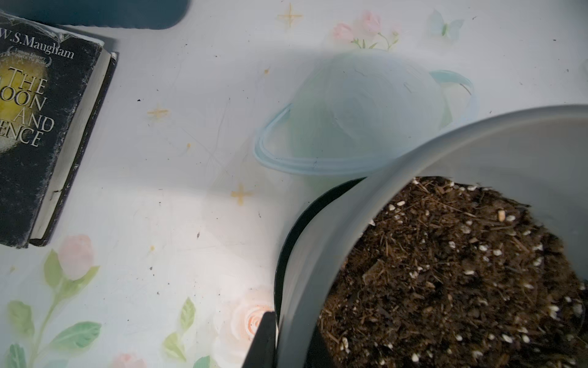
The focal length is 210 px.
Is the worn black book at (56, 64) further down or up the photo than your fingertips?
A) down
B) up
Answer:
B
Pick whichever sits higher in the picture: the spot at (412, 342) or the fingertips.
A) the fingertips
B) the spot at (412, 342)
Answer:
A
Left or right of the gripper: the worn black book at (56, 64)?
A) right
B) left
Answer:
B
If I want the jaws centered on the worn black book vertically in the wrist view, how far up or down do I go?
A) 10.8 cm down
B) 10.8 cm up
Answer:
B
